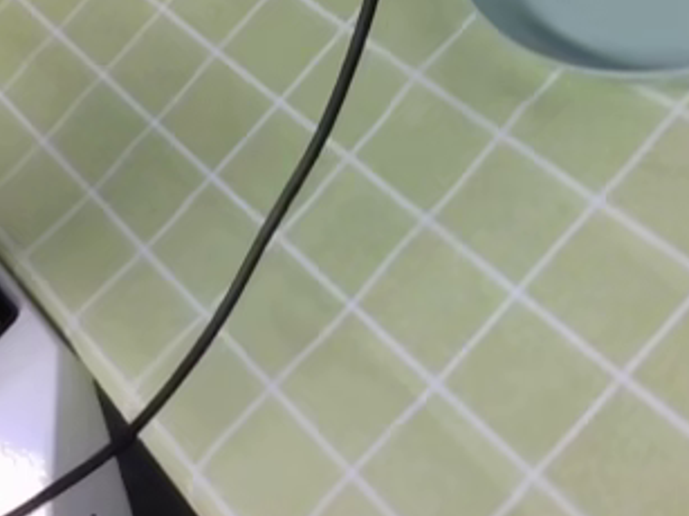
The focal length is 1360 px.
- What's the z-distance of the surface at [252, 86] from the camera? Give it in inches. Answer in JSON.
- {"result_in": 20.9}
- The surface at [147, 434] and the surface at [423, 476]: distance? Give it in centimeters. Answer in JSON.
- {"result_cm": 11.3}
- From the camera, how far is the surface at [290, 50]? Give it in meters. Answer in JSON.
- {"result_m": 0.529}
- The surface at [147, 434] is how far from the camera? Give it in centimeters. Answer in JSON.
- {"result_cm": 49.1}
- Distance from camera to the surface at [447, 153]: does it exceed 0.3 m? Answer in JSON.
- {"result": true}
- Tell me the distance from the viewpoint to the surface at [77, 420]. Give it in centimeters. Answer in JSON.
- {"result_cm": 50.8}
